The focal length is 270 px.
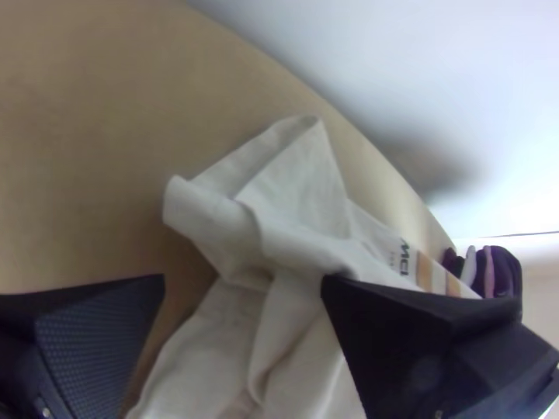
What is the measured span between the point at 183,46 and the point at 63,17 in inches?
4.27

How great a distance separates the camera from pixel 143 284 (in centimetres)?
7.9

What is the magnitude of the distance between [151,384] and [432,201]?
808 mm

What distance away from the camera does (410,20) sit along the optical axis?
9.71 inches

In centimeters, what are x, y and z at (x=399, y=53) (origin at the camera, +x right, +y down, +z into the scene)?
(17.7, -21.8, 30.5)

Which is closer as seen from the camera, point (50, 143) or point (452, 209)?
point (50, 143)

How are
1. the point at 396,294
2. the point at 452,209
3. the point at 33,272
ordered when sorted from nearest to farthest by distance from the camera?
the point at 396,294 → the point at 33,272 → the point at 452,209

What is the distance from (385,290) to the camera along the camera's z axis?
0.251 feet

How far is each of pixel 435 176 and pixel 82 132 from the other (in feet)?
2.278

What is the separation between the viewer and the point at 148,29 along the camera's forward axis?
0.527ft

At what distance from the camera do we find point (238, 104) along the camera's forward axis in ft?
0.688

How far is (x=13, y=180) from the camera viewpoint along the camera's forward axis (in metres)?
0.098

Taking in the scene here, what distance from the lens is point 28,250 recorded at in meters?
0.102

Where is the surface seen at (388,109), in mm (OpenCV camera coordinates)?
(198, -175, 426)

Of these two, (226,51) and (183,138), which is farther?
(226,51)

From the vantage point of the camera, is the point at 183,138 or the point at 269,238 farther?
the point at 183,138

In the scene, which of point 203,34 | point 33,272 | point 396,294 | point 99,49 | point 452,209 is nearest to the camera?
point 396,294

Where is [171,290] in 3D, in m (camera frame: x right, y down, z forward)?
(-0.070, 0.053, 0.159)

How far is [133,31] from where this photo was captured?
0.152 meters

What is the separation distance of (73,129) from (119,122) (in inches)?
1.28

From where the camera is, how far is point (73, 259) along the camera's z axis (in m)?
0.121

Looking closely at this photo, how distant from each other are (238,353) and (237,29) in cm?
38.7

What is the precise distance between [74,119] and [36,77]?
0.159ft
